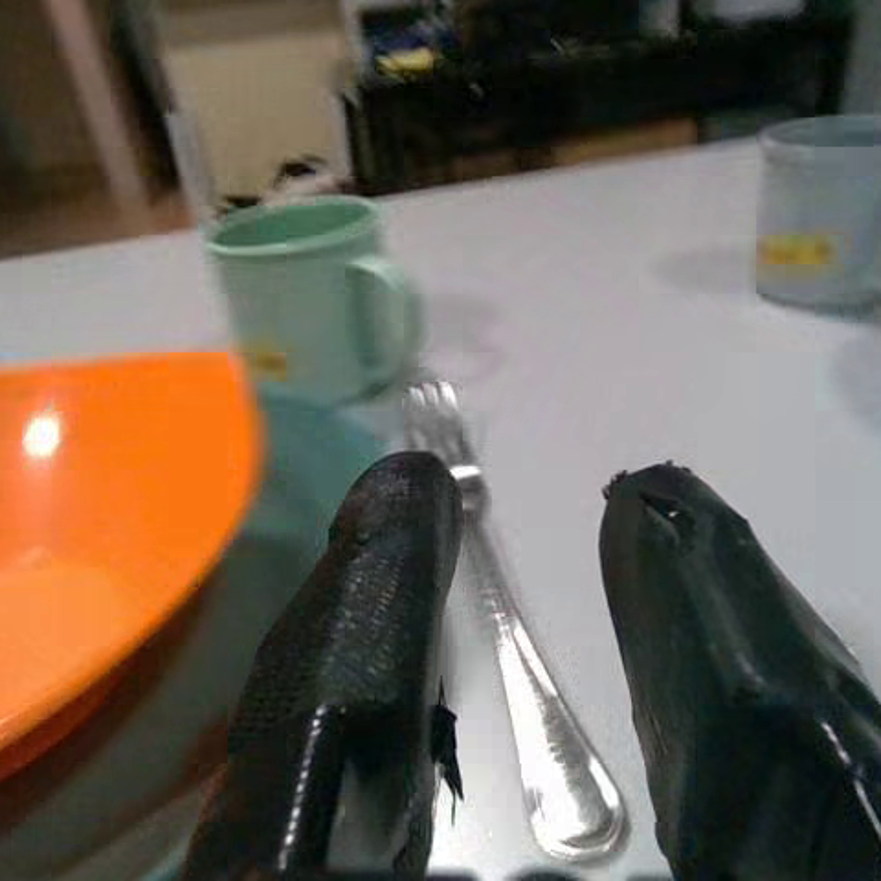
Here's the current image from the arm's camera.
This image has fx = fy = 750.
### I'm curious, is the green mug wider than 1.3 in?
yes

### Which is it in the photo: is the orange bowl @ (43, 533) to the left or to the right of the green mug?
left

### In the image, is the orange bowl @ (43, 533) down or up with respect to the green mug?
down

